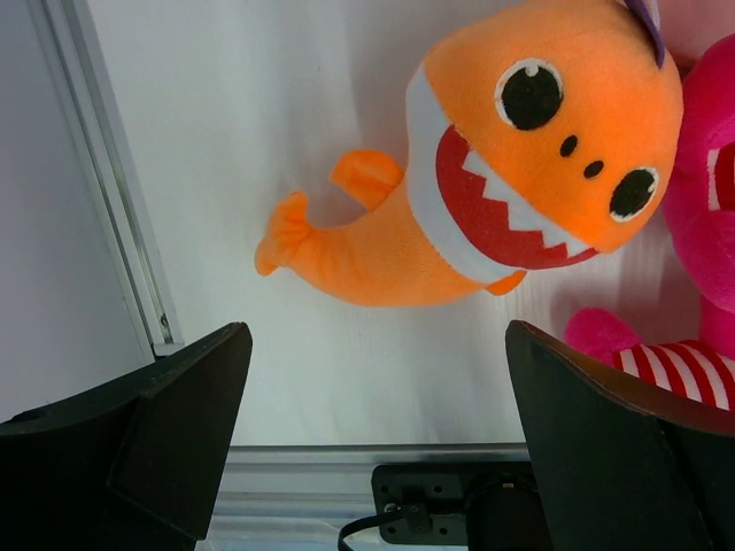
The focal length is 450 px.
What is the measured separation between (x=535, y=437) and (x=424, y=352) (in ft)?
0.608

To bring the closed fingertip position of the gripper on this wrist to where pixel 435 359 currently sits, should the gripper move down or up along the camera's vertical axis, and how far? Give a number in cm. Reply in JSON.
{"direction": "down", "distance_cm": 3.8}

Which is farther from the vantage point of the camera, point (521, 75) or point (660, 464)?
point (521, 75)

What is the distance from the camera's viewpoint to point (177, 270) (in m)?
0.315

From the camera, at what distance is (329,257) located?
9.73 inches

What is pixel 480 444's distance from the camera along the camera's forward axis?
1.063 feet

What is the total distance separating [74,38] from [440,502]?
16.39 inches

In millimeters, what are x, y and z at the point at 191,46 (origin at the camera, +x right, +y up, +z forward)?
(-108, 137, 264)

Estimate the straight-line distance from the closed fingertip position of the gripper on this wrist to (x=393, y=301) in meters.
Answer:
0.098

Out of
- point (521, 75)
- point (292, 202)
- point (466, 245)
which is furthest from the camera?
point (292, 202)

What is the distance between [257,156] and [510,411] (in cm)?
24.0

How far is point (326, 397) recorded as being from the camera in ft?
1.084

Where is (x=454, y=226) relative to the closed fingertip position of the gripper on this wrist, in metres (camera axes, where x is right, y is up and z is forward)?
(0.034, 0.041, 0.047)

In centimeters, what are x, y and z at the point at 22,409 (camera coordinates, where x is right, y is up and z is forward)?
(-23.4, -8.9, 29.5)

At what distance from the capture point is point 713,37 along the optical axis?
0.661 ft

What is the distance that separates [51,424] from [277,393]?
0.909 ft

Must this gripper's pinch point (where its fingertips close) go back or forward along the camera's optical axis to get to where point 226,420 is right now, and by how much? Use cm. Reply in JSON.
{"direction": "back", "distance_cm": 2.2}

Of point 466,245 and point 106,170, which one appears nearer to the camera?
point 466,245

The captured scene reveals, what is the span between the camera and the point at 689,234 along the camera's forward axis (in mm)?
207

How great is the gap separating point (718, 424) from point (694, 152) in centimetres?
17.7

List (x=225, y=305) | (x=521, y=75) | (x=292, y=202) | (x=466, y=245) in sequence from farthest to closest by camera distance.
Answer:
(x=225, y=305)
(x=292, y=202)
(x=466, y=245)
(x=521, y=75)

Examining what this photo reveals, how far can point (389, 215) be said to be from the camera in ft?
0.740

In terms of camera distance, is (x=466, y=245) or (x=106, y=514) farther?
(x=466, y=245)

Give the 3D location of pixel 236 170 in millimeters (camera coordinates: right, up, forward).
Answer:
(-87, 67, 284)

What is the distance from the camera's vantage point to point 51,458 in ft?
0.199

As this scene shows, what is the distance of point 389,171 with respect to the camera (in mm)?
227

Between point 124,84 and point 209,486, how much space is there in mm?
264
